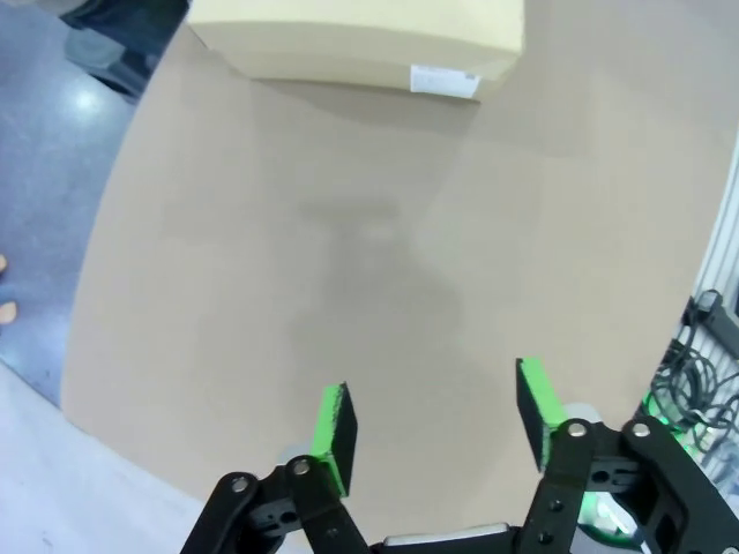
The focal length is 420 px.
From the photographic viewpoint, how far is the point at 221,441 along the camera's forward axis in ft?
1.287

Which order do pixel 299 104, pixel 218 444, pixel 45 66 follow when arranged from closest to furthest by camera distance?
1. pixel 299 104
2. pixel 218 444
3. pixel 45 66

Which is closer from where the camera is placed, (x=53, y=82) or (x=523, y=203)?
(x=523, y=203)

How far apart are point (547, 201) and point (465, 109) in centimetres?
11.1

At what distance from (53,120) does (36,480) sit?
168.6 centimetres

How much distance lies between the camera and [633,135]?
34.2 cm

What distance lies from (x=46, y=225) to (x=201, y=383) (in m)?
1.472

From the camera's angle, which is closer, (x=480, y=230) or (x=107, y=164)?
(x=480, y=230)

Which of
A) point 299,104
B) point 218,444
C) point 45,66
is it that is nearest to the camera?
point 299,104

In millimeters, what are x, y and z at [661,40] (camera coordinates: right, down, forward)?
(318, -268, 324)

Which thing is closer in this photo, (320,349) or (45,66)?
(320,349)

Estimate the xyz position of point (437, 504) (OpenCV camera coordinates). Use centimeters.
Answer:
(6.9, 23.5, 40.1)

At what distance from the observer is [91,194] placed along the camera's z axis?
1.259 metres

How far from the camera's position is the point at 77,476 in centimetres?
139.7

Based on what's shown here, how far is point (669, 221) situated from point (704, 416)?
1.041 ft

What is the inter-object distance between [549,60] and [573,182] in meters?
0.121

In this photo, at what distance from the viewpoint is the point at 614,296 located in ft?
1.200

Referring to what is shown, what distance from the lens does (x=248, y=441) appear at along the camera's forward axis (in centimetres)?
39.2

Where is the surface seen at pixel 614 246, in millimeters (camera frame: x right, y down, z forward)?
(235, -37, 359)

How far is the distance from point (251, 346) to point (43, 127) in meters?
1.637

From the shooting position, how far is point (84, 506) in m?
1.418

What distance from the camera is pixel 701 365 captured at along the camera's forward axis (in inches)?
19.19

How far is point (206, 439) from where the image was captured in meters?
0.393
